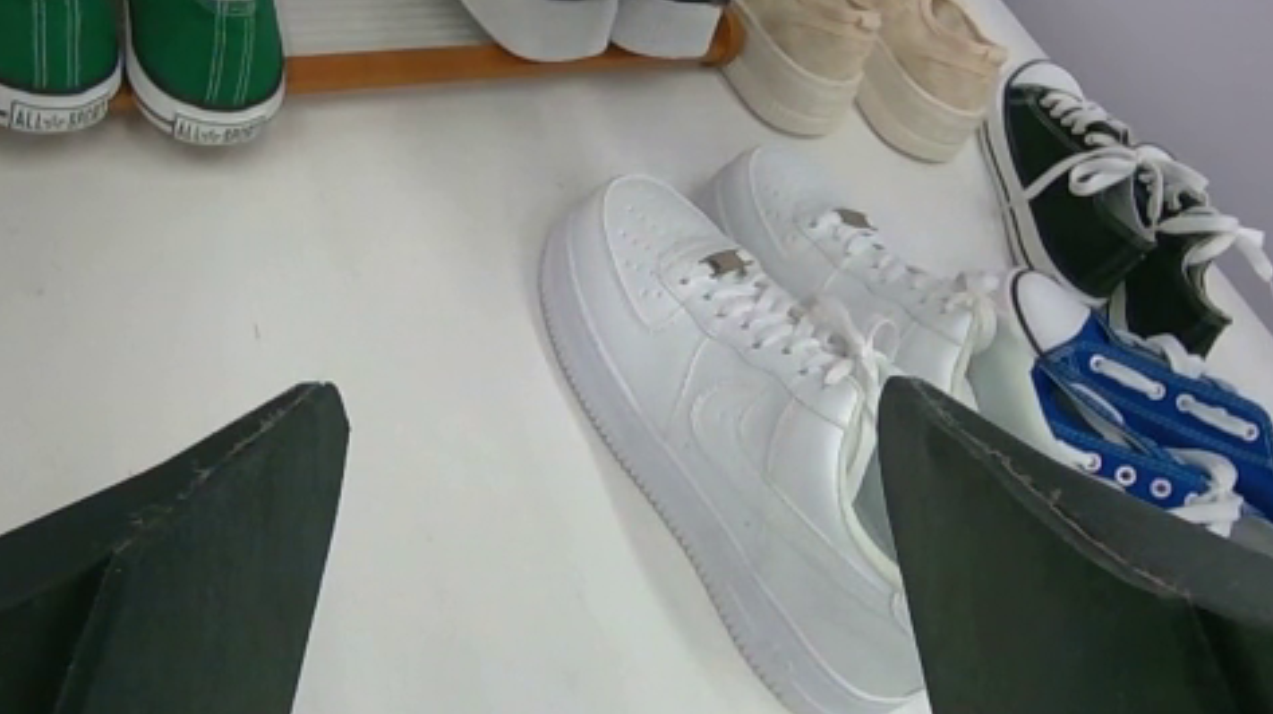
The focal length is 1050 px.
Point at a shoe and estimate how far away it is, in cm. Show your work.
Position in the image: (734, 412)
Edges: (655, 507), (883, 360)
Apparent span = sqrt((883 - 655)**2 + (507 - 360)**2) = 271 px
True span ~ 12.2 cm
Distance from the camera = focal length * true span / apparent span = 1050 * 12.2 / 271 = 47.3 cm
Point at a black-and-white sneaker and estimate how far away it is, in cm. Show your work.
Position in the image: (1062, 162)
Edges: (1011, 234), (1118, 121)
Apparent span = sqrt((1118 - 1011)**2 + (234 - 121)**2) = 156 px
True span ~ 11.2 cm
Distance from the camera = focal length * true span / apparent span = 1050 * 11.2 / 156 = 75.4 cm
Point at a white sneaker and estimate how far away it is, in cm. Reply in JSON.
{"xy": [769, 197], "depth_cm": 56.7}
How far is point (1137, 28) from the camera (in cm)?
93.5
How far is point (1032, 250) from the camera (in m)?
0.71
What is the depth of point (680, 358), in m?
0.46
